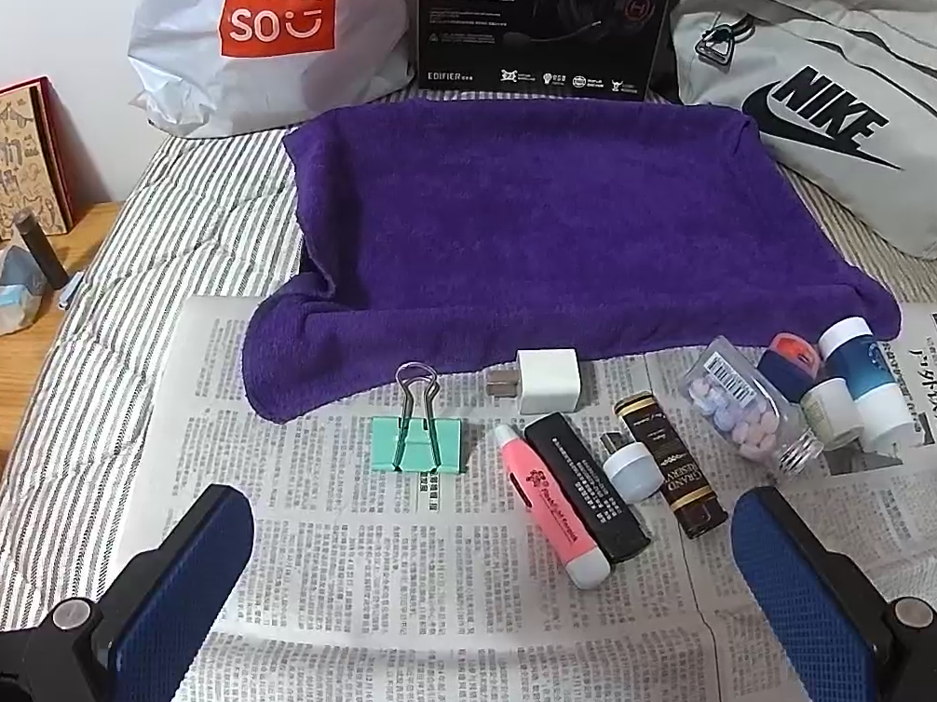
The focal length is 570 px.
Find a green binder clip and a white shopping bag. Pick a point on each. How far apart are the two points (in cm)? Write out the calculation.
Green binder clip: pixel (401, 443), depth ≈ 25.8 cm
White shopping bag: pixel (272, 6), depth ≈ 33.1 cm
Gap in the image plane ≈ 29.9 cm
Depth gap = 33.1 - 25.8 = 7.3 cm
Total distance = √(gap in the image plane² + depth gap²) = √(29.9² + 7.3²) = 30.8 cm
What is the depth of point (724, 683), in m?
0.196
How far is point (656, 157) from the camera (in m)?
0.429
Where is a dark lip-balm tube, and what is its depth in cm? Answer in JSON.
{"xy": [686, 489], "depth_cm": 25.3}
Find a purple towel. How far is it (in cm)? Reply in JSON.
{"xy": [468, 233], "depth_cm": 36.3}
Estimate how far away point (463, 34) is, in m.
0.443
